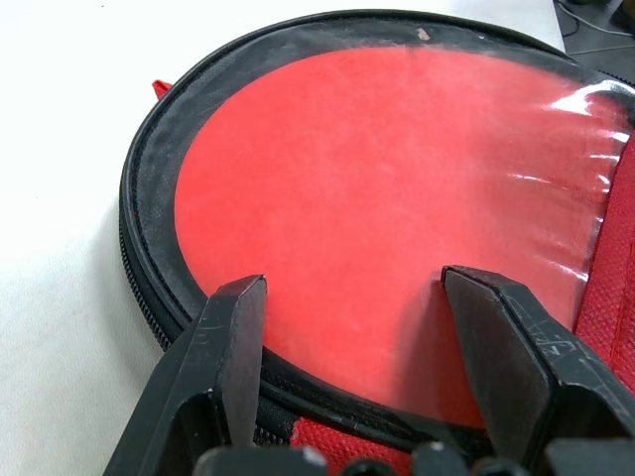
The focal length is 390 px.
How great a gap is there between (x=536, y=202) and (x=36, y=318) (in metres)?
0.162

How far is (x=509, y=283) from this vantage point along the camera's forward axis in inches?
3.25

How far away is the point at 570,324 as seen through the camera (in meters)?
0.100

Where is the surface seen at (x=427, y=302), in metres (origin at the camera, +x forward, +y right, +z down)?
(0.106, 0.030, 0.017)

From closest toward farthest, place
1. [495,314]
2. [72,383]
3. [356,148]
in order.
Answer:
1. [495,314]
2. [72,383]
3. [356,148]

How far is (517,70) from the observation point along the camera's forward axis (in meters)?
0.164

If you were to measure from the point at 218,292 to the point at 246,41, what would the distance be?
132mm

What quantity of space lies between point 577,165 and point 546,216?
0.028 metres

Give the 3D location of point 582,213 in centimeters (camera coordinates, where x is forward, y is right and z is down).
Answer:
(12.3, 8.4, -0.9)

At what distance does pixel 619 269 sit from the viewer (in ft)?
0.339

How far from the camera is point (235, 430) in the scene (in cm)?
6.6

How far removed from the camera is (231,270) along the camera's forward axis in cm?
11.1

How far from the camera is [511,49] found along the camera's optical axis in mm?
172

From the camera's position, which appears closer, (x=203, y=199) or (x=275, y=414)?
(x=275, y=414)

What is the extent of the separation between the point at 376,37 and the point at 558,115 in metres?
0.085

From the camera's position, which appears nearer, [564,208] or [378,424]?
[378,424]

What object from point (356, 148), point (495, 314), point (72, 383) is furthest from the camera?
point (356, 148)

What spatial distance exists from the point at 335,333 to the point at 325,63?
4.80 inches

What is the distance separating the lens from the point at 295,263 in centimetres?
11.4

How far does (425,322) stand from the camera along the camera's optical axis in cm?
10.3

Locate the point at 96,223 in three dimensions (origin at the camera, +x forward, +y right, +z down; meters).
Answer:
(0.139, -0.079, -0.006)

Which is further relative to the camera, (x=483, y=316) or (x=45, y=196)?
(x=45, y=196)

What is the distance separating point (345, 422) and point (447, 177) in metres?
0.087
